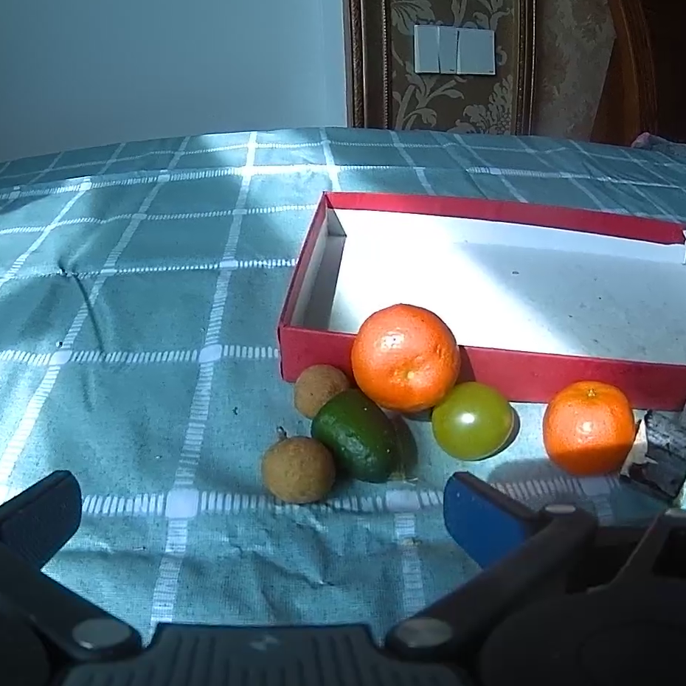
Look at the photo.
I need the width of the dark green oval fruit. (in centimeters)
Roughly 3.0 cm
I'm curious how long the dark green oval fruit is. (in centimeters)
Roughly 4.4 cm
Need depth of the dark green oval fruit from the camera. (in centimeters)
Roughly 21.4 cm
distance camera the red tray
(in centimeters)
Roughly 23.8 cm
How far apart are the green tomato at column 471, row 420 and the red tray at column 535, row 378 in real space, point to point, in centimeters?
Roughly 5.2 cm
